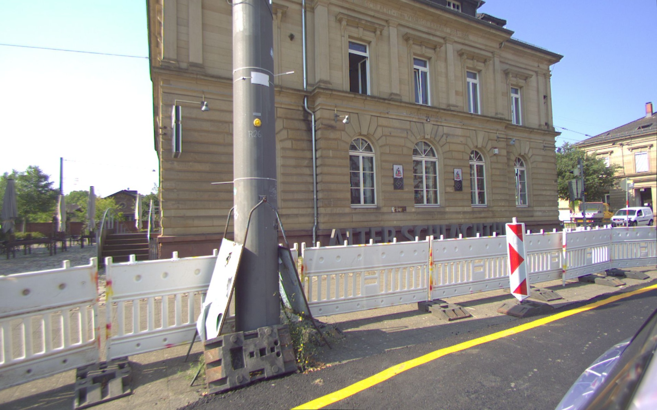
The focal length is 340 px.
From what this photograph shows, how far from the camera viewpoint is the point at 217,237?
36.1 ft

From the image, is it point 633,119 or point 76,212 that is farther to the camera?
point 76,212

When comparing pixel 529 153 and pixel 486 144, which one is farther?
pixel 529 153

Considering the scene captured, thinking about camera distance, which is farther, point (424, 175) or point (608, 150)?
point (608, 150)

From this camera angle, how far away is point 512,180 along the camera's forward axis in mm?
17870

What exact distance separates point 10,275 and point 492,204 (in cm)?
1831

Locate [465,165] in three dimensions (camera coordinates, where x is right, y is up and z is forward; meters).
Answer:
(6.52, 1.58, 15.63)

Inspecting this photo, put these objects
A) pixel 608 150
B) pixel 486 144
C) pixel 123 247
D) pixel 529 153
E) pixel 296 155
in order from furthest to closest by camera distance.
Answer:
pixel 608 150 > pixel 529 153 > pixel 486 144 > pixel 296 155 > pixel 123 247

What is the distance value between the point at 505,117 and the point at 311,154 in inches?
414

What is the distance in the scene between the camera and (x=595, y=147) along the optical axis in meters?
41.7

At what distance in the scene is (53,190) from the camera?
121ft

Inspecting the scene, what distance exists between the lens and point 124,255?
10.2 m

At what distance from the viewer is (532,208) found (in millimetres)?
18441

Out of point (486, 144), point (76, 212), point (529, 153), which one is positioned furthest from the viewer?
point (76, 212)

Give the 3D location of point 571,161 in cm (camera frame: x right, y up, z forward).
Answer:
(2706, 422, 3716)

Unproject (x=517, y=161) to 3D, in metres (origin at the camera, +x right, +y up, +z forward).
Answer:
(10.26, 2.03, 18.05)

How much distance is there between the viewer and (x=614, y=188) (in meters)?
39.8

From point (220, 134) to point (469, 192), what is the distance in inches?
443

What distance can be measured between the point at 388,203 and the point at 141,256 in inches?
350

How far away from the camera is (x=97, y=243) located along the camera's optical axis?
9.51m

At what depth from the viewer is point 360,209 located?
13013 millimetres

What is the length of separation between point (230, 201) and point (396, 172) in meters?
6.67

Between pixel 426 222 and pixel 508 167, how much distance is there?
6.02 meters
